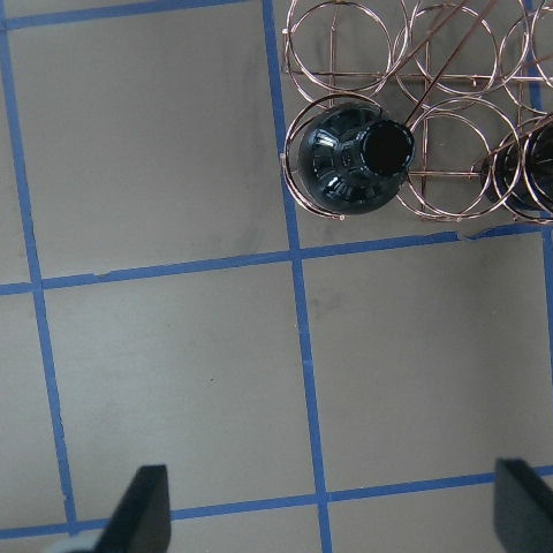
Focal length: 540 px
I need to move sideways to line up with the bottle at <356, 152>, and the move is 24 millimetres to the right.
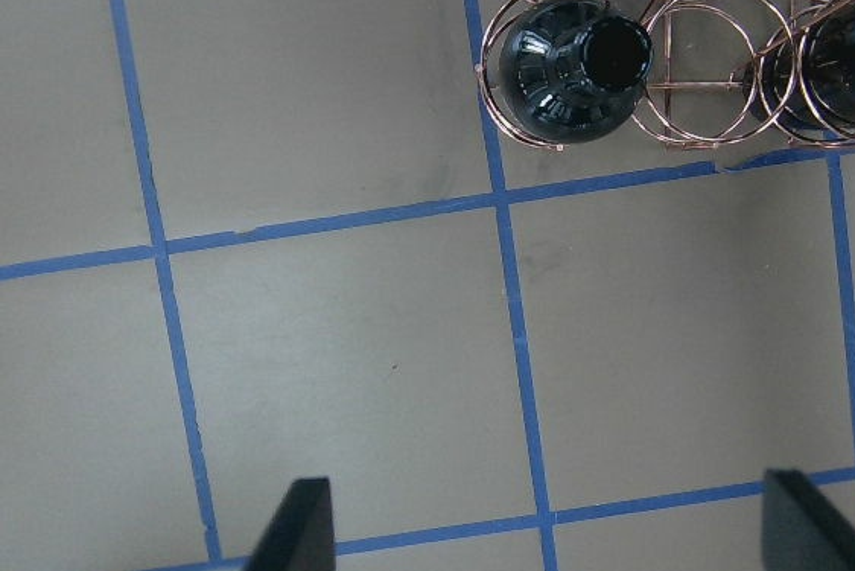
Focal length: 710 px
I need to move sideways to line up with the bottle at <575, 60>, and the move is 21 millimetres to the right.
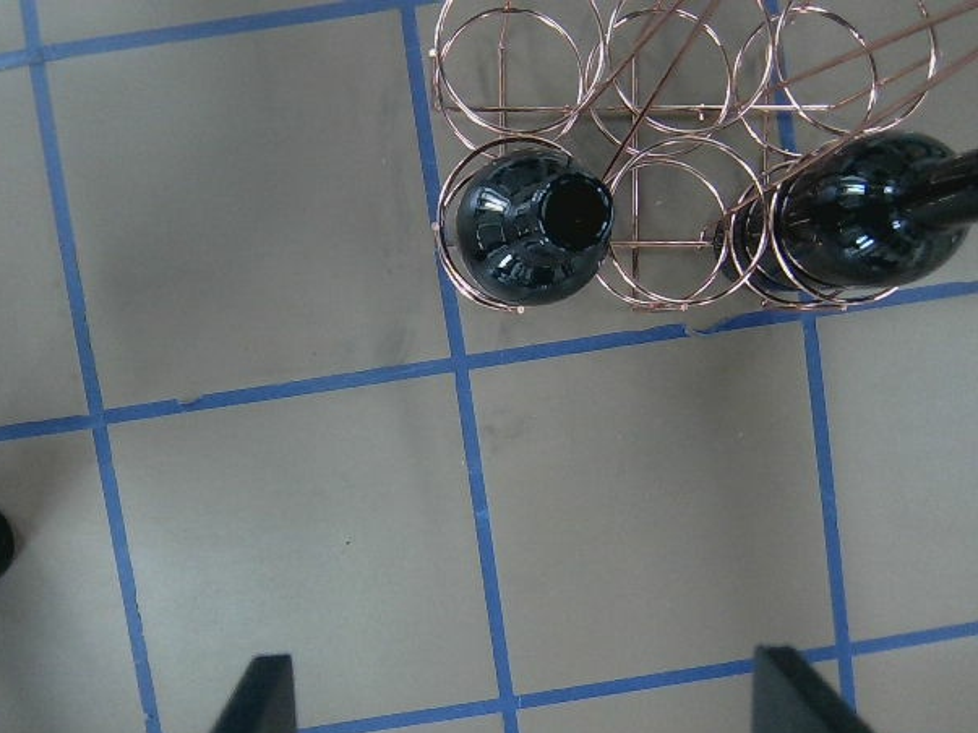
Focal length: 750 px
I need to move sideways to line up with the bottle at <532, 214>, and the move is 12 millimetres to the right.
